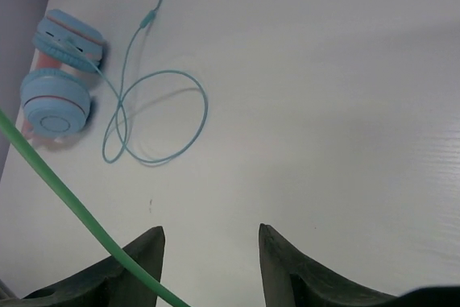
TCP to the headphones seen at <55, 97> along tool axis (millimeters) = 234
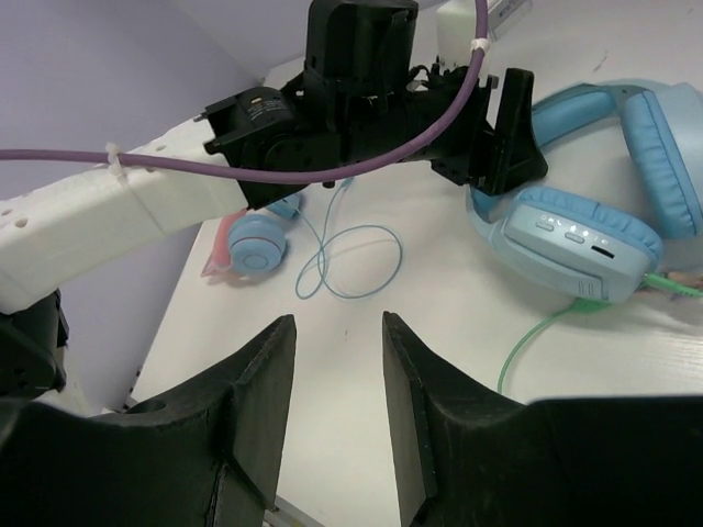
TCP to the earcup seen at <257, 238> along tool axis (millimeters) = 312
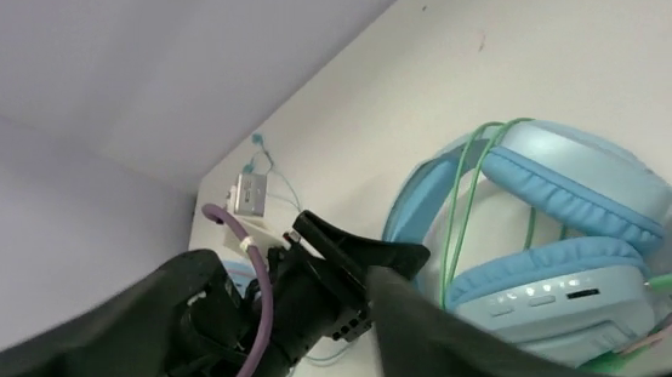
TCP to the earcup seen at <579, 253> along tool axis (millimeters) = 65
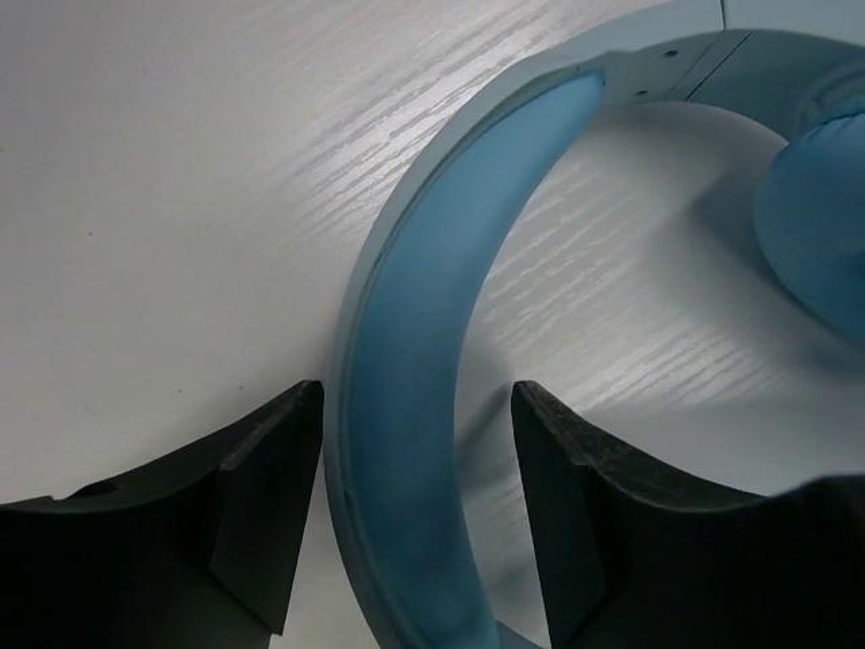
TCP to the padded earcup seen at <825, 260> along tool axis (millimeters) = 10
